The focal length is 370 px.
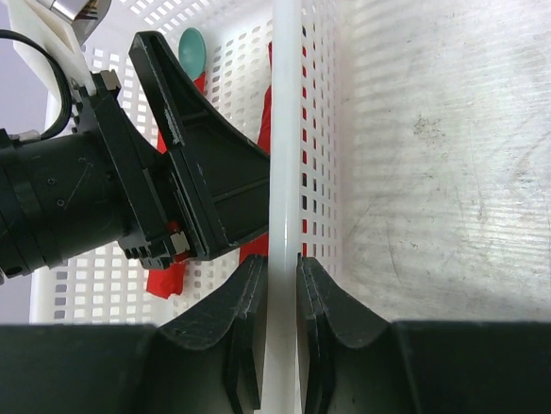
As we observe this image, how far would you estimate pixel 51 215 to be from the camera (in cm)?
15.4

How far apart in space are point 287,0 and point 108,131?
92mm

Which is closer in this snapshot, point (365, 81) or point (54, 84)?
point (54, 84)

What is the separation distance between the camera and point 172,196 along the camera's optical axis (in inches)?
6.82

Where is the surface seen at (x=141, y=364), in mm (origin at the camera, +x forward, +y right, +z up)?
(31, -11, -13)

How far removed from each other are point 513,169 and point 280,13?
0.133m

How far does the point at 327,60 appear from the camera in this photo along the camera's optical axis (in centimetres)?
22.0

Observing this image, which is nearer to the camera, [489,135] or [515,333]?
[515,333]

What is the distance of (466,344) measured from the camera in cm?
3.1

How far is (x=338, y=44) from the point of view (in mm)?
252

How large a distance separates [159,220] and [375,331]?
0.387ft

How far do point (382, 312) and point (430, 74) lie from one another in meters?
0.141

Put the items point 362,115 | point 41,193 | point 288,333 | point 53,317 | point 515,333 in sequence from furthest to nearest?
point 53,317
point 362,115
point 41,193
point 288,333
point 515,333

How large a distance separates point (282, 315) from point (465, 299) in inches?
4.46

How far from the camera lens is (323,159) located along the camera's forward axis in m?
0.198

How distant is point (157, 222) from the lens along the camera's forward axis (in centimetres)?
16.4

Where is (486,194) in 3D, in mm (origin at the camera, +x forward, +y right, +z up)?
(186, 108, 7)

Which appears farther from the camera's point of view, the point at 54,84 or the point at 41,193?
the point at 54,84

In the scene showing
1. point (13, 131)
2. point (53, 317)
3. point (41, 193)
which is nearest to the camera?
point (41, 193)

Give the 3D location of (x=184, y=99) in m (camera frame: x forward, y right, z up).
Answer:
(0.168, -0.041, 0.048)

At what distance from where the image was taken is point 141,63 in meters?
0.161

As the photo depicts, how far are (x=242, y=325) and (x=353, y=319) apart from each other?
0.024 meters

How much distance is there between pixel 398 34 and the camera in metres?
0.228
